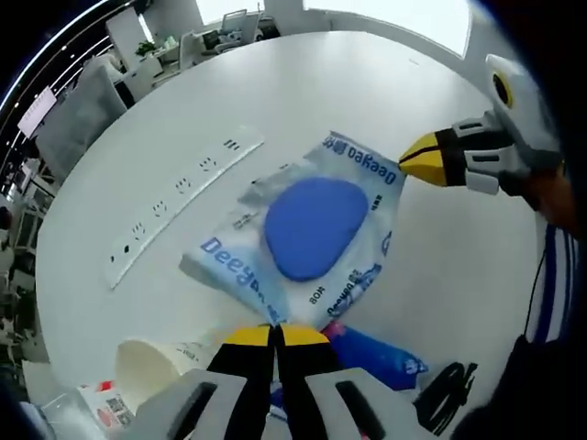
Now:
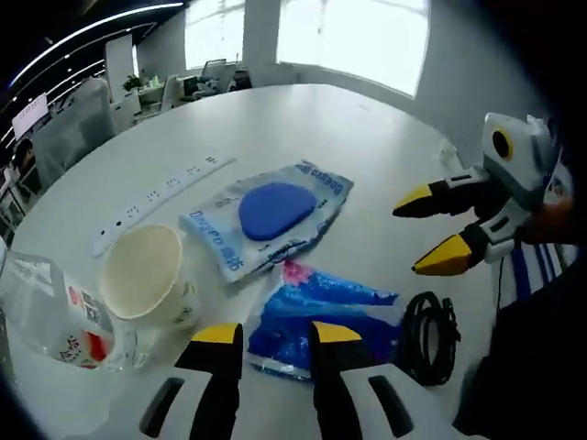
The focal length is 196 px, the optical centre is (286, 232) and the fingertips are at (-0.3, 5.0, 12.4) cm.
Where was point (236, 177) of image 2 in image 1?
[253, 177]
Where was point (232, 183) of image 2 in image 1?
[249, 187]
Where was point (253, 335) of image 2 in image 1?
[279, 394]
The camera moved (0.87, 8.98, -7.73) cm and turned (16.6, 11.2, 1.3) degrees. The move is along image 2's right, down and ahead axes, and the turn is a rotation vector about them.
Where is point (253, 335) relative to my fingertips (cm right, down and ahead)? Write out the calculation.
Same point in image 1: (279, 394)
Lens distortion: too large to triangulate
Estimated depth ≈ 15.2 cm
Right of the camera ≈ -2.9 cm
Down from the camera ≈ 9.1 cm
Offset = (right, down, depth) - fingertips = (-2.9, 9.1, 15.2) - (-0.3, 5.0, 12.4) = (-2.6, 4.1, 2.8) cm
Is that point where the fingertips would close? no
